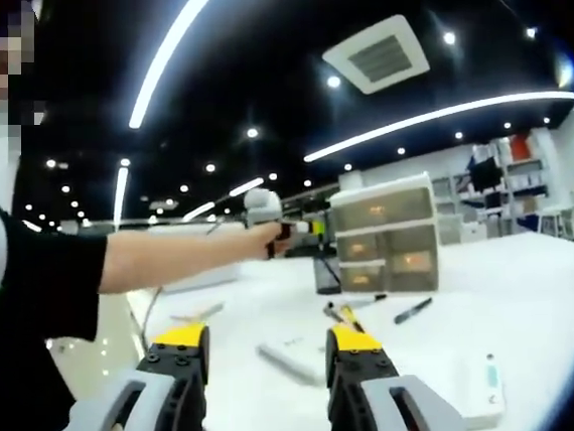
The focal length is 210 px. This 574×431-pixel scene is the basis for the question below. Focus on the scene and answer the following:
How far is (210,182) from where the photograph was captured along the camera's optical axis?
5.063 metres

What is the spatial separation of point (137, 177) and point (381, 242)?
5.075 metres

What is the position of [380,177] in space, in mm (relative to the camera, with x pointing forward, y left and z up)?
(5261, -2486, 1027)

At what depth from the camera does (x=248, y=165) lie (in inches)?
181.25

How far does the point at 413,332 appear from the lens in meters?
0.213

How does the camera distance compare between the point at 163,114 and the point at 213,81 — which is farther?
the point at 163,114

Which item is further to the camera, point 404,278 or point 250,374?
point 404,278

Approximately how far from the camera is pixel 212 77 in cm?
206.8

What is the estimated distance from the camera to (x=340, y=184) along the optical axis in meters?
5.661

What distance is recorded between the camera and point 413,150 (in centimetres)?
449.1

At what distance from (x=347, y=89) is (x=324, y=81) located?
38.8cm

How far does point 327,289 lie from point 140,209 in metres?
6.153

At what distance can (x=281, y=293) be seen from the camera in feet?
1.832

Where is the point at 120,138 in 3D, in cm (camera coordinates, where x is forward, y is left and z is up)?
(252.6, 266.4, 132.5)

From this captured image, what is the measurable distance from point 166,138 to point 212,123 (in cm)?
86.4

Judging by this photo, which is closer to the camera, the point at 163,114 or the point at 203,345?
the point at 203,345

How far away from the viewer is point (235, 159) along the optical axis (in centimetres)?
424.6
